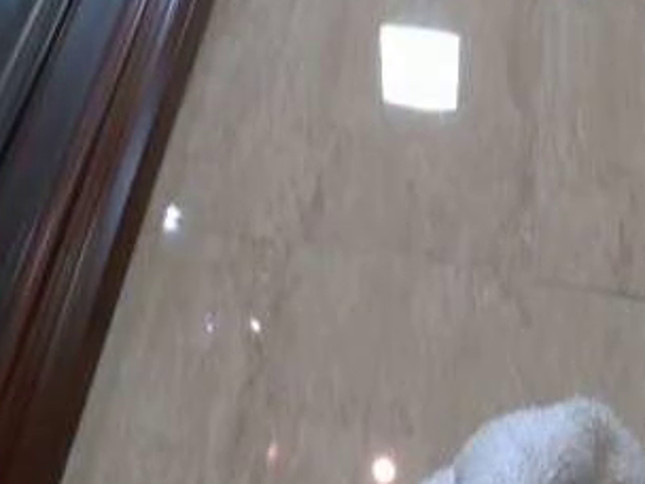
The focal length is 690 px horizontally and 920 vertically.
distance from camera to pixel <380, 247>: 15.1 inches
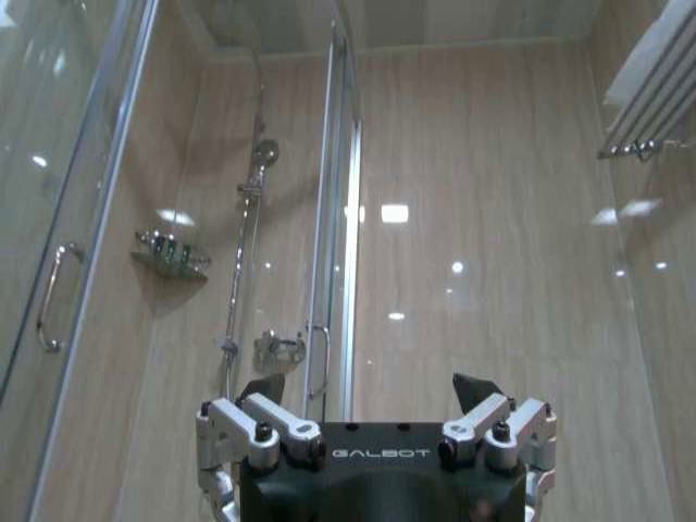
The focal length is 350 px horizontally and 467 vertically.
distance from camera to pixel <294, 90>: 64.4 inches
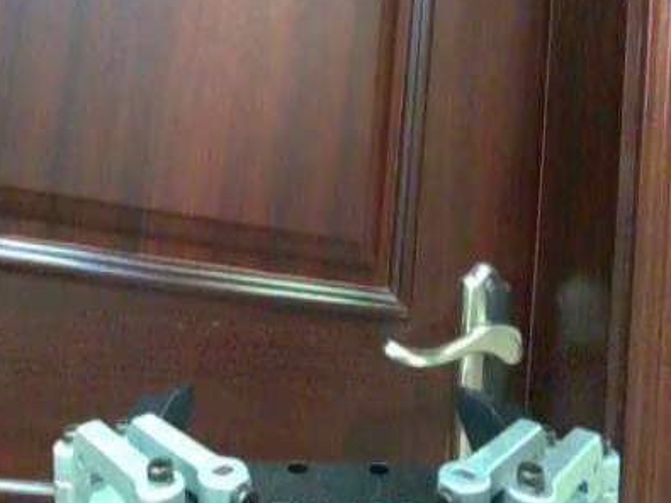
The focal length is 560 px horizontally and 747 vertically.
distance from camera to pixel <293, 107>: 17.4 inches
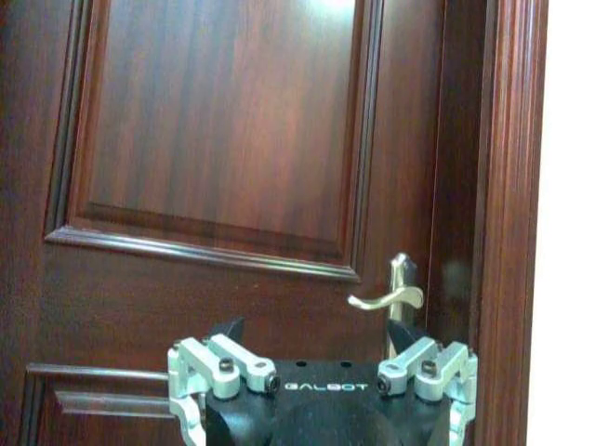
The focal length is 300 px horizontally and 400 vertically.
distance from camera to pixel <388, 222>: 18.2 inches
